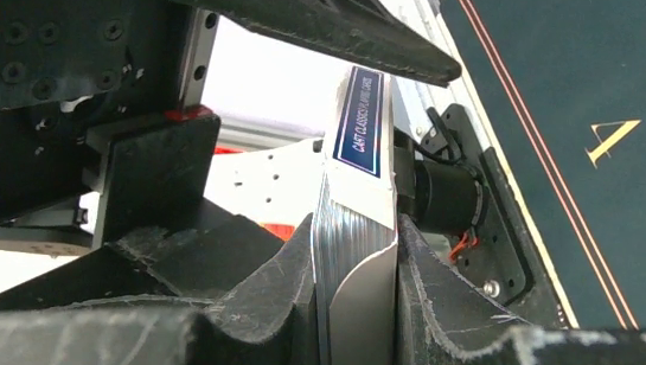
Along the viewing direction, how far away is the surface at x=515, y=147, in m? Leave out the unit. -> 0.424
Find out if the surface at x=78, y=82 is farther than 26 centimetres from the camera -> No.
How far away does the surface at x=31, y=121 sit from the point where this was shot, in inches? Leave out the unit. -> 6.0
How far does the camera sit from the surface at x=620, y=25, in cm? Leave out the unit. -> 33.9
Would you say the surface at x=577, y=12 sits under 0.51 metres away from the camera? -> Yes.
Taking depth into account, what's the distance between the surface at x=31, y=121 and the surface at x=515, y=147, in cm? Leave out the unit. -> 36.6
